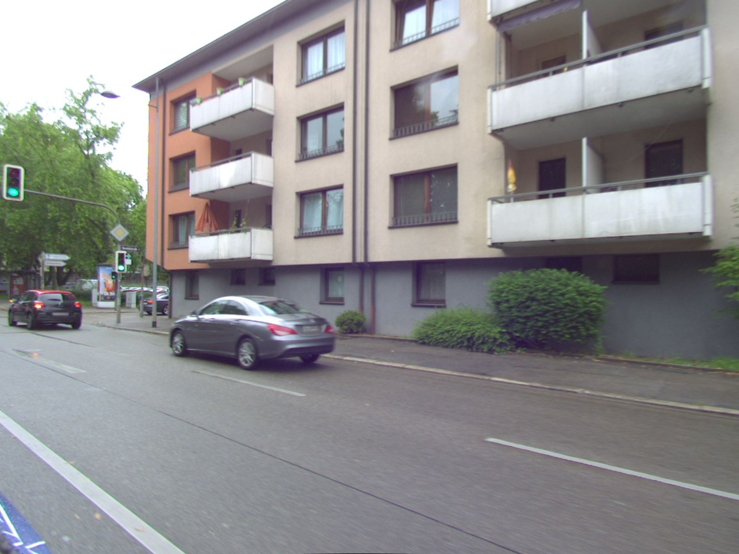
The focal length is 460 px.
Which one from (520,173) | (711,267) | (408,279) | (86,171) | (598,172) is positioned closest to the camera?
(711,267)

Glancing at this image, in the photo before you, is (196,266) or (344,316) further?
(196,266)

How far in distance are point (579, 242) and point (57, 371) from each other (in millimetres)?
11099

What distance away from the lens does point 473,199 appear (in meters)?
12.7

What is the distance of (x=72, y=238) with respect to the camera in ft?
119

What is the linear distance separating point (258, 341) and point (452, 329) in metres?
5.33

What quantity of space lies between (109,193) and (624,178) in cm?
3996

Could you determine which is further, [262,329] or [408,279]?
[408,279]

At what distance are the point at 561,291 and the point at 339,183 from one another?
8.38 metres

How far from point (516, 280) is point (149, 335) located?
13053 millimetres

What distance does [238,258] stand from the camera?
17517mm

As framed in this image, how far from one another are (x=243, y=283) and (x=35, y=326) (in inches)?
298

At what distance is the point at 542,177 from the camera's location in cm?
1277

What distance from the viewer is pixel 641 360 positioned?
940 cm

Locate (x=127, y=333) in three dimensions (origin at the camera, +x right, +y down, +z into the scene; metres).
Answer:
(-9.41, 2.11, 17.80)

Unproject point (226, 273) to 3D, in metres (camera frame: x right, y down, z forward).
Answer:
(-6.31, -0.16, 20.20)

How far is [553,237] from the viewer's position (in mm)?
10429

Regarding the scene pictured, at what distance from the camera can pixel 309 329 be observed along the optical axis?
27.5 ft

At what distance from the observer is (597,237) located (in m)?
9.98

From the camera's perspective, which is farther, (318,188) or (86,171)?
(86,171)

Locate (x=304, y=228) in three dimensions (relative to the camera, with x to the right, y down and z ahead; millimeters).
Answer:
(-2439, -1760, 17236)

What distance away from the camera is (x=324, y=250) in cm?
1604

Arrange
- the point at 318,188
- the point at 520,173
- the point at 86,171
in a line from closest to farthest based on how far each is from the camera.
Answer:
1. the point at 520,173
2. the point at 318,188
3. the point at 86,171
